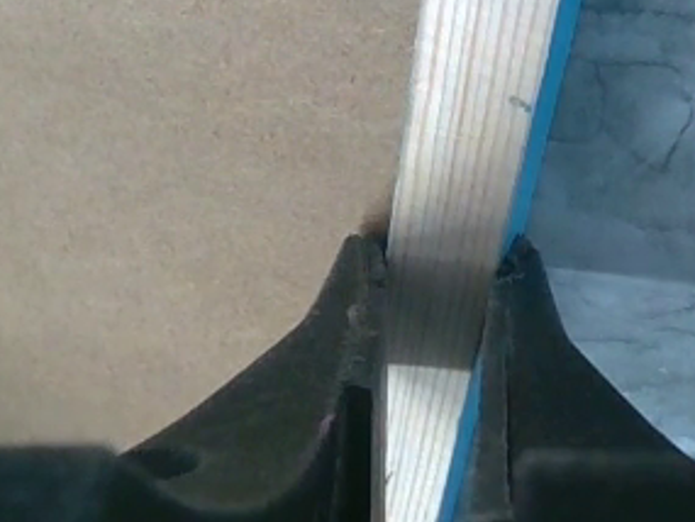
[INFO] camera-to-spot at x=115, y=59 distance: 161 mm
[INFO] real distance the spot at x=108, y=408 to the spot at x=466, y=250: 120 mm
[INFO] the spot at x=108, y=408/the spot at x=562, y=103 closer to camera: the spot at x=562, y=103
[INFO] deeper of the spot at x=201, y=286 and the spot at x=466, y=250: the spot at x=201, y=286
[INFO] depth of the spot at x=252, y=115: 158 mm
[INFO] measured distance the spot at x=301, y=291 to the spot at x=201, y=286: 20 mm
